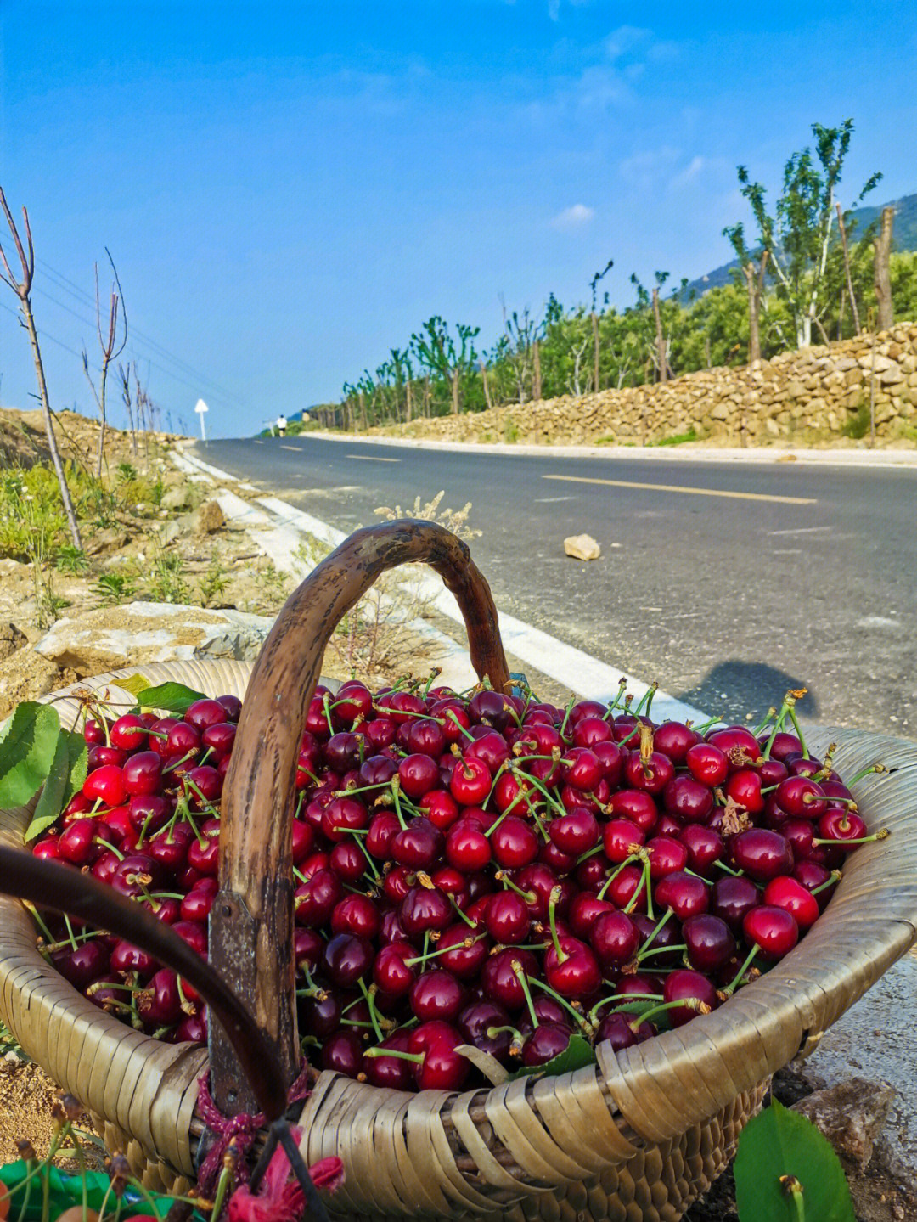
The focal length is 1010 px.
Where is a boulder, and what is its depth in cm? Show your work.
Position in the image: (150, 637)
Edge pixels: (36, 646), (270, 627)
Size in pixels = sqrt((270 - 36)^2 + (646 - 627)^2) = 235 px
Actual size ≈ 40.0 cm
Depth = focal length * actual size / size in pixels = 1010 * 40.0 / 235 = 171.9 cm
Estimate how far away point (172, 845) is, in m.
0.907
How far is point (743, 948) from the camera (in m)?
0.854
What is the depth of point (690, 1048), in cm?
71.5
